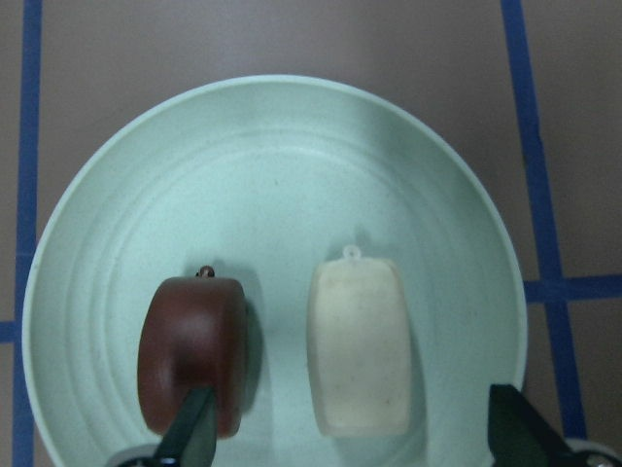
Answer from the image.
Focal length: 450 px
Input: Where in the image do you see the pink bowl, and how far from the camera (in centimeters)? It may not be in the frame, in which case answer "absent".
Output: absent
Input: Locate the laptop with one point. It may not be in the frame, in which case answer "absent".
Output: absent
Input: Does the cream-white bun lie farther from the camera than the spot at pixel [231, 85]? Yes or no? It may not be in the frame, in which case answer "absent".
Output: No.
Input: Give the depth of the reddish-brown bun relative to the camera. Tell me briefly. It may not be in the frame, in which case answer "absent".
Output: It's about 16.3 centimeters away.
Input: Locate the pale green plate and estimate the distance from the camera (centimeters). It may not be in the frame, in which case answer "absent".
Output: [273, 165], 20.8 centimeters
